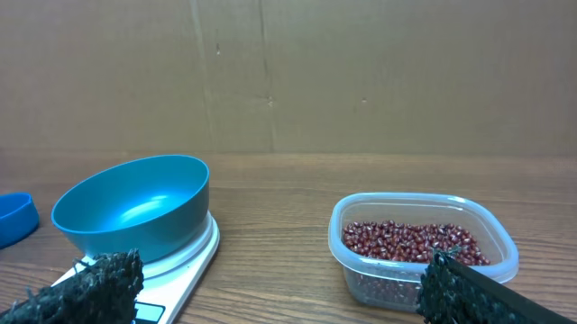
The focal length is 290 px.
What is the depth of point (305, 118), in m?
0.608
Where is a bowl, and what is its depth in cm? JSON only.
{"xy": [137, 207], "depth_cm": 39.7}
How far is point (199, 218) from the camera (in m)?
0.329
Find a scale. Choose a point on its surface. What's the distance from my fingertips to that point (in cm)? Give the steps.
Where the fingertips would meet: at (285, 267), depth ≈ 9.5 cm
Scale: at (173, 274), depth ≈ 31.3 cm
Ahead = object depth - fingertip depth = 31.3 - 9.5 = 21.8 cm
Right of the fingertips ≈ -12.1 cm
Down from the fingertips ≈ 8.7 cm
Total distance = √(ahead² + right² + down²) = √(21.8² + (-12.1)² + 8.7²) = 26.4 cm
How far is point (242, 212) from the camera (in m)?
0.451
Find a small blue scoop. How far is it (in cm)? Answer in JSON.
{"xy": [19, 212], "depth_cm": 41.9}
